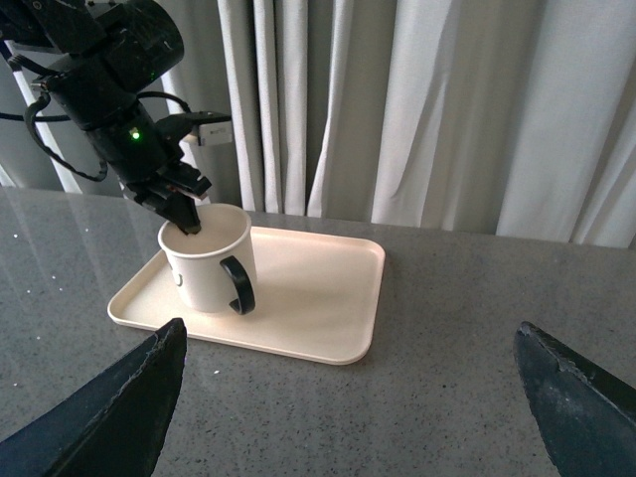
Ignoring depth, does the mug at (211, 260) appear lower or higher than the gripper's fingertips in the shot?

higher

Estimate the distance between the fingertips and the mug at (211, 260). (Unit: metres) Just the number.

0.304

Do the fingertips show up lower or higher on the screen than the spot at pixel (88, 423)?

higher

